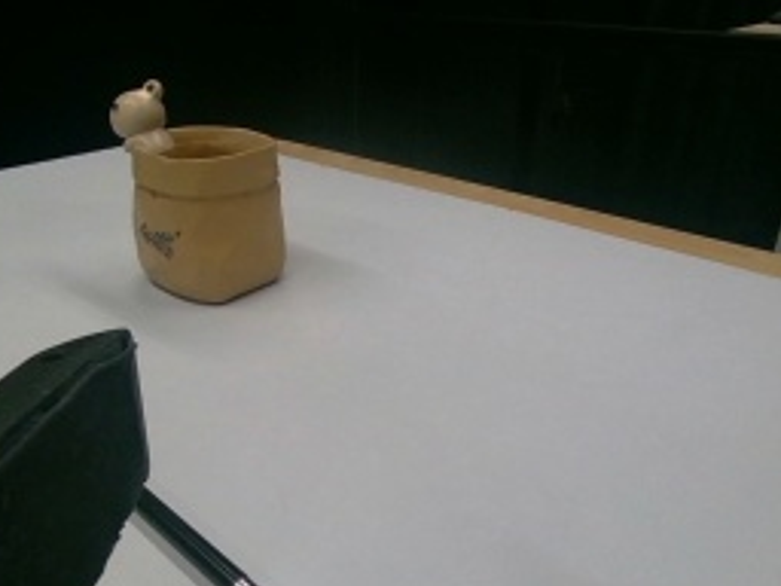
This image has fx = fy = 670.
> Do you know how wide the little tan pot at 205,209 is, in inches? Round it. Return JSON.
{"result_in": 3}
